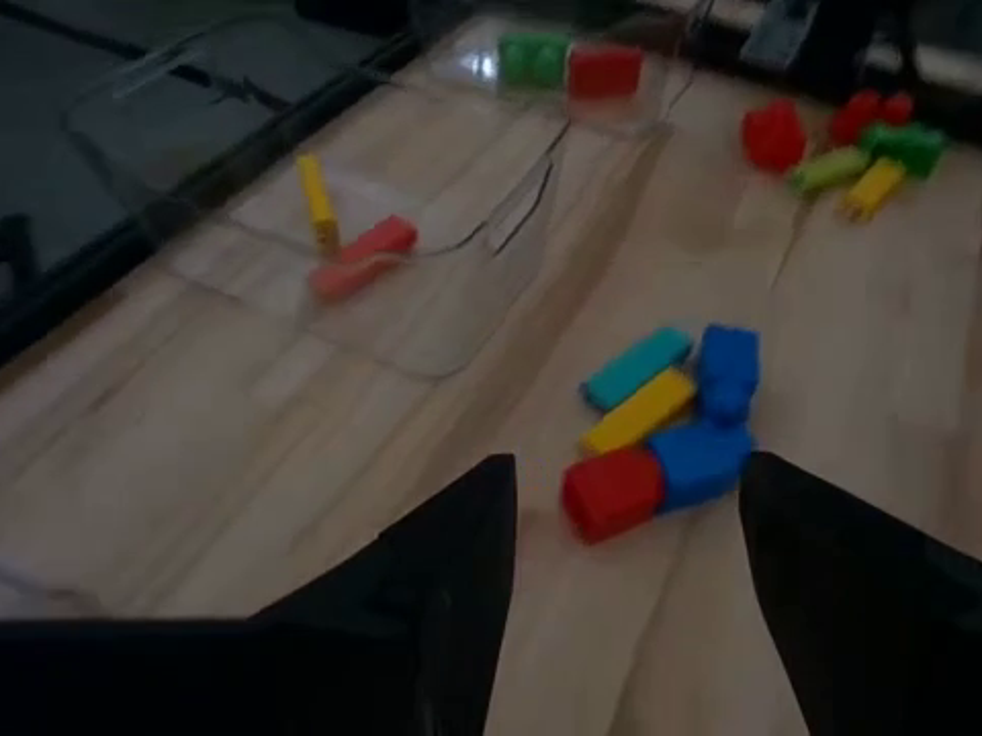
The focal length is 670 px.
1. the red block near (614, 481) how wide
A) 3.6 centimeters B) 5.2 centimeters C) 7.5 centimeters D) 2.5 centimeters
B) 5.2 centimeters
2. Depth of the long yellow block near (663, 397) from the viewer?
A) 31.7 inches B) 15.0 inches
B) 15.0 inches
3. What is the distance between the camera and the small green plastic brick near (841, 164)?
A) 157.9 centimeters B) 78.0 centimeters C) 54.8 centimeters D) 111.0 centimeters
C) 54.8 centimeters
